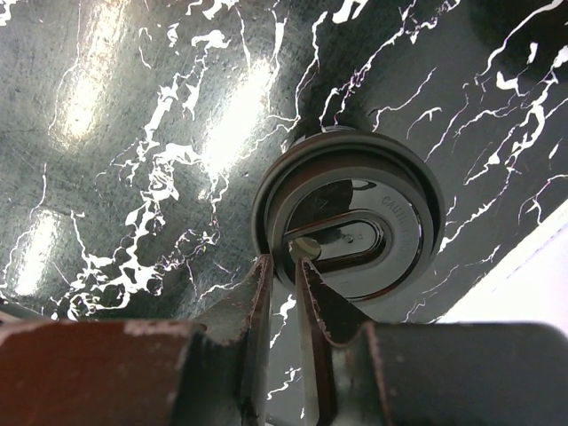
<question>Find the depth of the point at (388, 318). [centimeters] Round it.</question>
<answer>30</answer>
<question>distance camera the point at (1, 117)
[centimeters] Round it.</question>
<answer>24</answer>
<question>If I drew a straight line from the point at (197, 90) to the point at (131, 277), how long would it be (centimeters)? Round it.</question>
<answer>17</answer>
